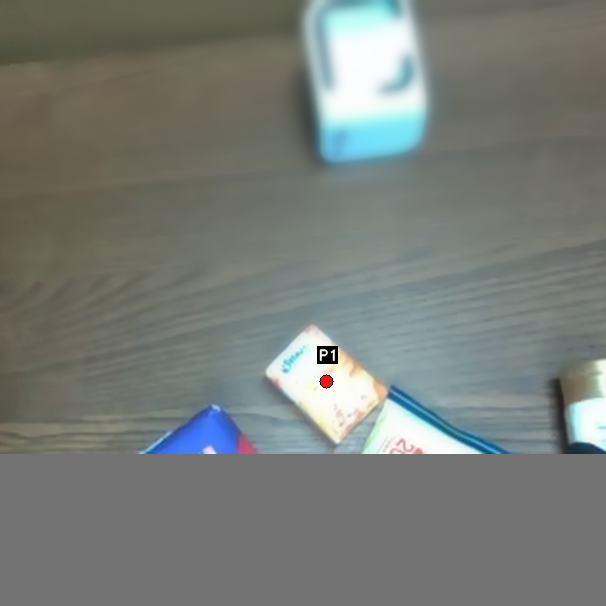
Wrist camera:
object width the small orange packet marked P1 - 0.073 meters
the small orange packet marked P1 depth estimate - 0.458 meters
